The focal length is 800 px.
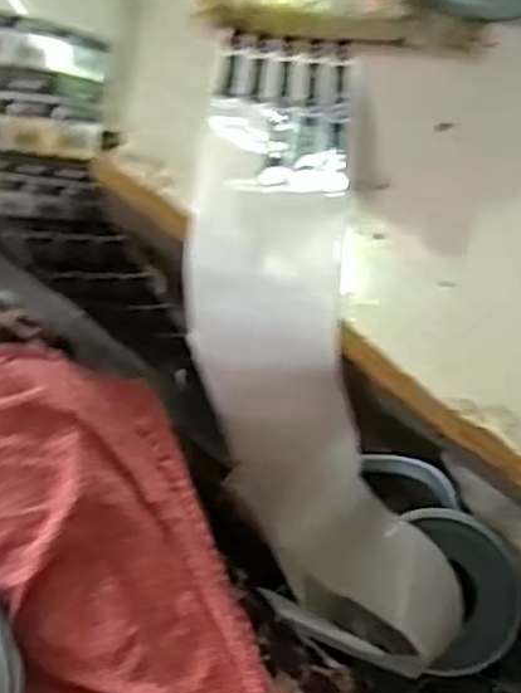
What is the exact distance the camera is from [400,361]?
0.47m

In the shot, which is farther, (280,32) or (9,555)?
(280,32)

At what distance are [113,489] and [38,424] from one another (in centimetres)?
5.7

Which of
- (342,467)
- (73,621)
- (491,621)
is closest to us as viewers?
(73,621)

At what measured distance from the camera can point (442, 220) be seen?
0.51 m

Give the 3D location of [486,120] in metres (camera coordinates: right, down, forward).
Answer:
(0.150, -0.151, 0.537)

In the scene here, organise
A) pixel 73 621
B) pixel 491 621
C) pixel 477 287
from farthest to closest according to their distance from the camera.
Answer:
1. pixel 491 621
2. pixel 477 287
3. pixel 73 621

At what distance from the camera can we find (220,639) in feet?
1.50

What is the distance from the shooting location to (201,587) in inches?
18.48

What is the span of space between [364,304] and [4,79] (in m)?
0.27

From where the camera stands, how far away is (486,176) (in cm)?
52.1

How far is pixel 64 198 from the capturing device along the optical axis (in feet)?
1.80

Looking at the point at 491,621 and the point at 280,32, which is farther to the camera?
the point at 491,621

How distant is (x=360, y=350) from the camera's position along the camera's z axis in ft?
1.55

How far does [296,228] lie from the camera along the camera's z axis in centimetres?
49.4

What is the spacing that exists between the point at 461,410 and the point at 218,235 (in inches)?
7.04

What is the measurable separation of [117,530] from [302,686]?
14.8cm

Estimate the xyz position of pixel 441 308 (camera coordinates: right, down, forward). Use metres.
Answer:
(0.109, -0.023, 0.486)

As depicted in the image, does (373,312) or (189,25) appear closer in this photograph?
(373,312)

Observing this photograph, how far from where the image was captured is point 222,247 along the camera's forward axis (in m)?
0.49

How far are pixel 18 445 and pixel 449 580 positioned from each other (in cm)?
43.9

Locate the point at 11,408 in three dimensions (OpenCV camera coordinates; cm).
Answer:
(-14.3, 3.5, 45.1)
